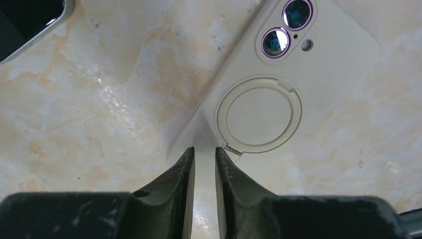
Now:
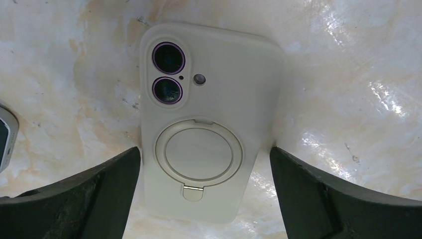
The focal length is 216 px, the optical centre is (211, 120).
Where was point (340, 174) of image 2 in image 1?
[343, 174]
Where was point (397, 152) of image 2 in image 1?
[388, 167]
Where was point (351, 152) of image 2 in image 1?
[361, 157]
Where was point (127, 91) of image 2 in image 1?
[222, 30]
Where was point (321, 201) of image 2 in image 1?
on the gripper
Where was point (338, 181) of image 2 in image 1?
on the gripper
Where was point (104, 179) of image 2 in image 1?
on the gripper
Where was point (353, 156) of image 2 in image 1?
[360, 161]
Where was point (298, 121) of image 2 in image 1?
[342, 116]
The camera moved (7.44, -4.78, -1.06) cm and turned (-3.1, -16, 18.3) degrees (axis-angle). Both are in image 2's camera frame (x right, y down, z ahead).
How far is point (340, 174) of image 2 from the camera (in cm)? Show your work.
Match in image 1: (343, 174)
Lens distortion: small
Corrected for the turn = (343, 174) rotated by (3.1, 16, -18.3) degrees = (456, 108)
Disparity in x = 456 - 340 = 116 px
Pixels from centre = 456 - 211 = 245 px
Depth = (focal length × move right - pixels from centre × move ahead) / disparity = (216 × 7.44 - 245 × (-1.06)) / 116 = (1607.04 - (-259.7)) / 116 = 1866.74 / 116 = 16.1 cm
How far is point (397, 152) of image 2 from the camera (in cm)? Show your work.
Match in image 1: (388, 167)
Lens distortion: small
Corrected for the turn = (388, 167) rotated by (3.1, 16, -18.3) degrees = (529, 79)
Disparity in x = 529 - 397 = 132 px
Pixels from centre = 529 - 211 = 318 px
Depth = (focal length × move right - pixels from centre × move ahead) / disparity = (216 × 7.44 - 318 × (-1.06)) / 132 = (1607.04 - (-337.08)) / 132 = 1944.12 / 132 = 14.7 cm
